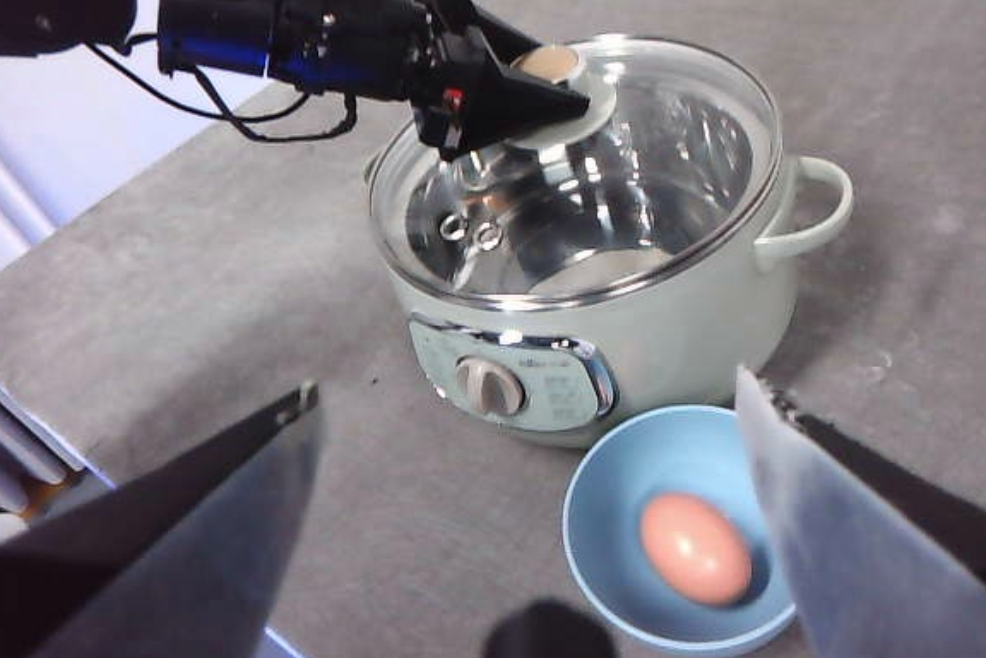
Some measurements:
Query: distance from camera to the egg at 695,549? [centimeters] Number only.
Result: 35.6
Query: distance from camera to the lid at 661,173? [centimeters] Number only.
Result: 51.7
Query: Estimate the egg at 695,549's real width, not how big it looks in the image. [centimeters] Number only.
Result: 4.0
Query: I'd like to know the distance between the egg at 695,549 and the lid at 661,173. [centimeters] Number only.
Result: 24.9
